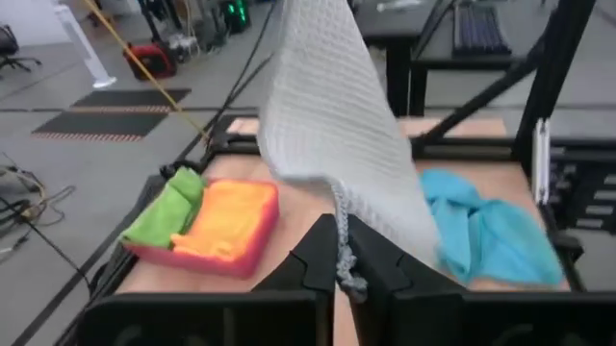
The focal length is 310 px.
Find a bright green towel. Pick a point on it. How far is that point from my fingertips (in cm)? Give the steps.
Where the fingertips would meet: pixel (339, 229), depth ~ 11.0 cm
Bright green towel: pixel (166, 219), depth ~ 58.5 cm
Forward = object depth - fingertip depth = 58.5 - 11.0 = 47.5 cm
Right of the fingertips ~ -28.2 cm
Down from the fingertips ~ 6.4 cm
Total distance = sqrt(forward**2 + right**2 + down**2) = sqrt(47.5**2 + (-28.2)**2 + 6.4**2) = 55.6 cm
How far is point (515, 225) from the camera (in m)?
0.508
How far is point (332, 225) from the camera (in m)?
0.095
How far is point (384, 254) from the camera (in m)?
0.074
